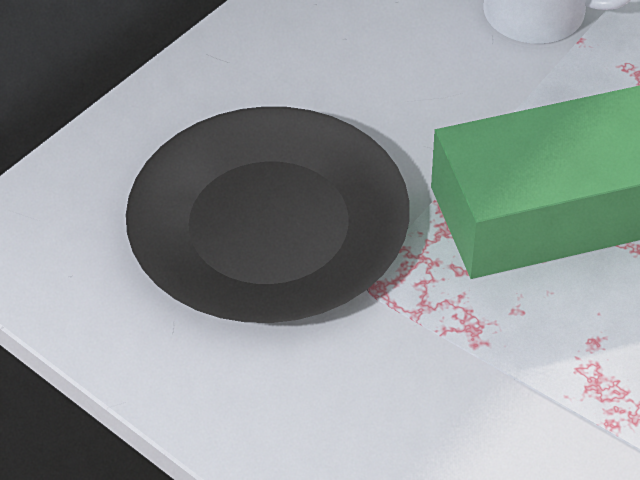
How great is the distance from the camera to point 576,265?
100.3 centimetres

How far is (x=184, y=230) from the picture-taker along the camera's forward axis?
1021mm

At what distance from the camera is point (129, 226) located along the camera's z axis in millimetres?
1008

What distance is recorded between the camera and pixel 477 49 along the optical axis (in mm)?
1139

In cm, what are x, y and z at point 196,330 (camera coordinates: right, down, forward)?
(-8.1, 5.9, 97.6)

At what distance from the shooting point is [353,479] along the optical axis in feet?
2.967

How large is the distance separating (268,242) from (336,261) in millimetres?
50

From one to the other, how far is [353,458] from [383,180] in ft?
0.701

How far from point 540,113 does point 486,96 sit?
0.340 feet

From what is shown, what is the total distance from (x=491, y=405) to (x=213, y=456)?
0.578 ft

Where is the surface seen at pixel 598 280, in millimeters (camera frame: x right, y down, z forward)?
(185, 27, 994)

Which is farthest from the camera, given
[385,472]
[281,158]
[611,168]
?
[281,158]

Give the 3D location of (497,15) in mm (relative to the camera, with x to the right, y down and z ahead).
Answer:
(135, -171, 1138)

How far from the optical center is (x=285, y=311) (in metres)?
0.963

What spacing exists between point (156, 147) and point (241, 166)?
0.222 feet

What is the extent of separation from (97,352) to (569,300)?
0.310 metres

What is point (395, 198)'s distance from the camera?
102.2cm

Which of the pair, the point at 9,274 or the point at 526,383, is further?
the point at 9,274

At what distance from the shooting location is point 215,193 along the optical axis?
3.422ft

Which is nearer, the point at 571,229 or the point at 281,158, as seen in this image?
the point at 571,229

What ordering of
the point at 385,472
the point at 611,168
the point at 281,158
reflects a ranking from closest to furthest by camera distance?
the point at 385,472, the point at 611,168, the point at 281,158

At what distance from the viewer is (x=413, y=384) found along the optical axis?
94.7cm
